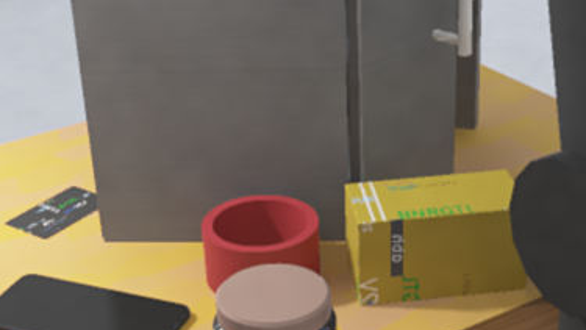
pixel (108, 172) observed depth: 1.013 m.
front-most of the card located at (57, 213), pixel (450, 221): Pixel (450, 221).
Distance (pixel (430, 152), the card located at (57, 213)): 0.337 m.
